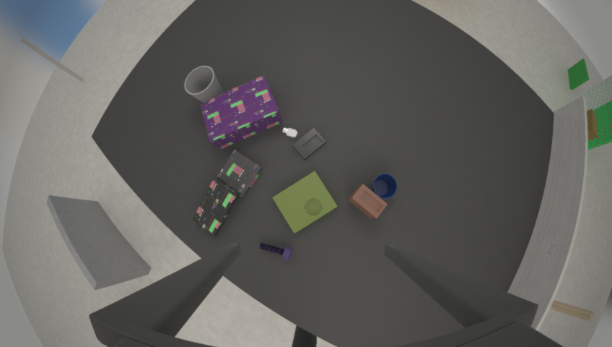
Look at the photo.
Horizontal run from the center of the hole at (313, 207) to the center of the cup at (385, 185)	16.1cm
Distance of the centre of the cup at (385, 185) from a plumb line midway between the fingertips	17.0cm
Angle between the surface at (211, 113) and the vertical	90°
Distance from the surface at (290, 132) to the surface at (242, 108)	12.8cm
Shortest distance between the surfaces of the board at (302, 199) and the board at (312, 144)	3.7cm
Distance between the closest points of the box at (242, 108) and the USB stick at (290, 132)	1.7cm
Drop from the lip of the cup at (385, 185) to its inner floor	4.0cm
